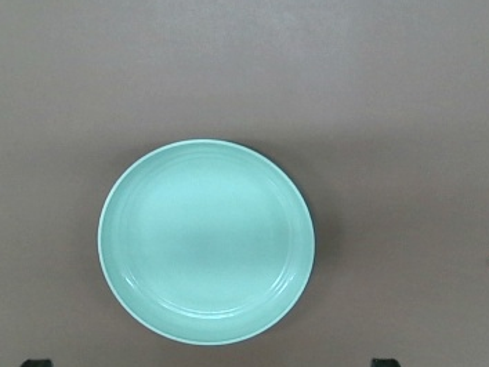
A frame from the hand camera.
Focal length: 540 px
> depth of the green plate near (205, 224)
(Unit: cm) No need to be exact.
51 centimeters
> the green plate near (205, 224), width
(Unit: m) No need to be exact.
0.20 meters
